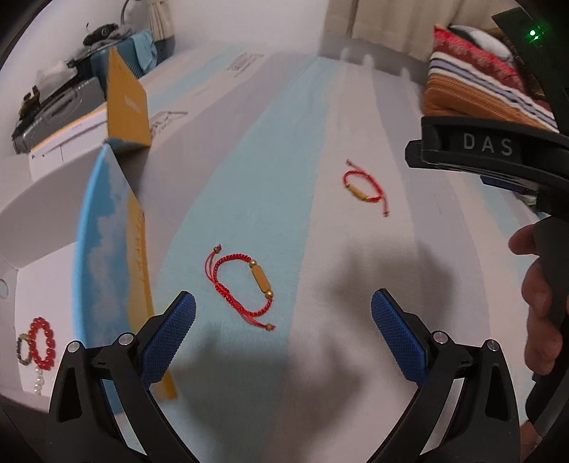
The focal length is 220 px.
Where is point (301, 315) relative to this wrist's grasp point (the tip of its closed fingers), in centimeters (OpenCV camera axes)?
(1.9, 4.4, 7.1)

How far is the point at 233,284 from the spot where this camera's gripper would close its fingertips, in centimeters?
9.7

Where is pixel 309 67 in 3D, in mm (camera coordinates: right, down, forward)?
(107, -668, 688)

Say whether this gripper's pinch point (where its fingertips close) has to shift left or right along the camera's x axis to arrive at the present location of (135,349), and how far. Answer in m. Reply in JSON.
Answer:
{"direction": "left", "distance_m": 0.055}

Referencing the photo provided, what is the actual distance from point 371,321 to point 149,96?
0.828 meters

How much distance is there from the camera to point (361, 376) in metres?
0.169

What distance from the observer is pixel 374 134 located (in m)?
0.438

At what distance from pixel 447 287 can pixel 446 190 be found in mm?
232

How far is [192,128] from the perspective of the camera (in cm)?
39.1

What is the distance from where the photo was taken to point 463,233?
0.930ft

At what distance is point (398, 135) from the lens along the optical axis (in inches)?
17.89

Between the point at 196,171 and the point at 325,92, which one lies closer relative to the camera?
the point at 196,171

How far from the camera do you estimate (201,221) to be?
254 millimetres

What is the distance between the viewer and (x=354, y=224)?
0.269m

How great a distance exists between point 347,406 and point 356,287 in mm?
128

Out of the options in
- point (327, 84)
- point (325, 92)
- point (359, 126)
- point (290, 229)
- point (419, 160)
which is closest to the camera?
point (419, 160)

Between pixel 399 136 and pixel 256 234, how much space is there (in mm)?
458

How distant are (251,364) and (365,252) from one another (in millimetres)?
175

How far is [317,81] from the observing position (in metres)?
0.609

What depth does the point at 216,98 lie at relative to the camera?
495 millimetres

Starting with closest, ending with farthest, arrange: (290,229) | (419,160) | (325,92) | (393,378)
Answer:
1. (419,160)
2. (393,378)
3. (290,229)
4. (325,92)

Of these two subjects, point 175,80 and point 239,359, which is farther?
point 175,80

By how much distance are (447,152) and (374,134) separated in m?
0.444

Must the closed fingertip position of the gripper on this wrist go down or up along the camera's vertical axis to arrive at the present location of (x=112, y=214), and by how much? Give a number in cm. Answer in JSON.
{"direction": "up", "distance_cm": 5.2}

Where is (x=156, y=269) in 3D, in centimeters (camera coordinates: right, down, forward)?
(-14.2, 4.0, 21.4)

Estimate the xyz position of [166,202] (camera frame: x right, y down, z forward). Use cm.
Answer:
(-15.9, -4.2, 26.6)

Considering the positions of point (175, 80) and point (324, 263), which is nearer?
point (324, 263)
